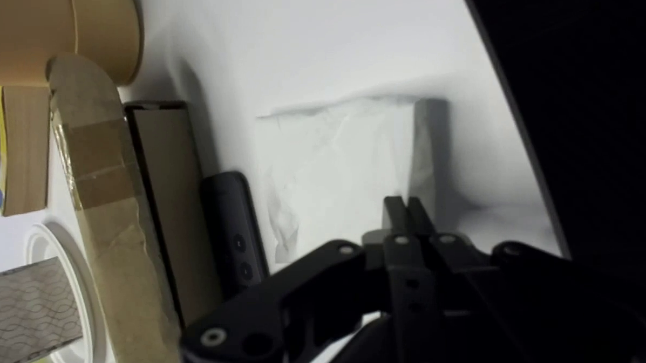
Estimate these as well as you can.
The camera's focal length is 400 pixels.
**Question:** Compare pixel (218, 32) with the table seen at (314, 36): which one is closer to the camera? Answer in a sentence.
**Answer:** Of the two, pixel (218, 32) and the table seen at (314, 36), the one nearest the camera is the table seen at (314, 36).

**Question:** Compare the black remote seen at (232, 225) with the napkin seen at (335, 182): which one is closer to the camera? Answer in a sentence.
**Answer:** Of the two, the black remote seen at (232, 225) and the napkin seen at (335, 182), the one nearest the camera is the napkin.

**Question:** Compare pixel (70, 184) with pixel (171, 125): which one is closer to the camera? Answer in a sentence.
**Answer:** Of the two, pixel (70, 184) and pixel (171, 125), the one nearest the camera is pixel (70, 184).

